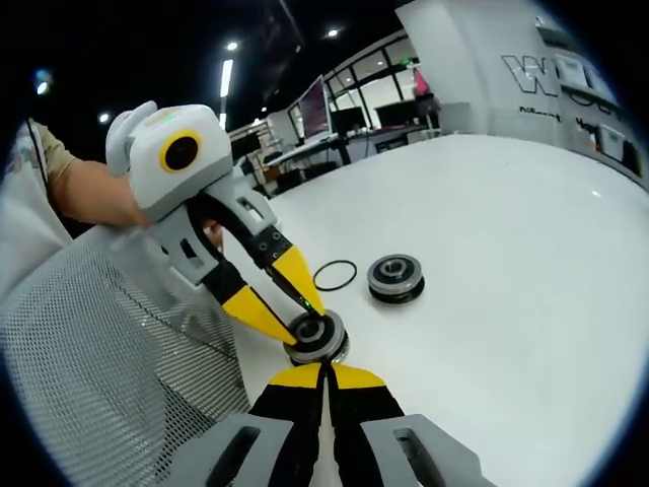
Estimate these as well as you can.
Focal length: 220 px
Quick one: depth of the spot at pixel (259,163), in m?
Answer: Approximately 3.367 meters
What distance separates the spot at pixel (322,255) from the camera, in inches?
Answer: Approximately 9.6 inches
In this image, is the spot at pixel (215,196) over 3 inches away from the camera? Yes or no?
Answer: Yes
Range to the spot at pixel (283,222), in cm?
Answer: Approximately 38.5 centimeters
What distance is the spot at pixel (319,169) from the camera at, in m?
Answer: Approximately 2.444 meters
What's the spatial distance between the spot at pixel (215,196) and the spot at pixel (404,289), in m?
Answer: Approximately 0.150 meters
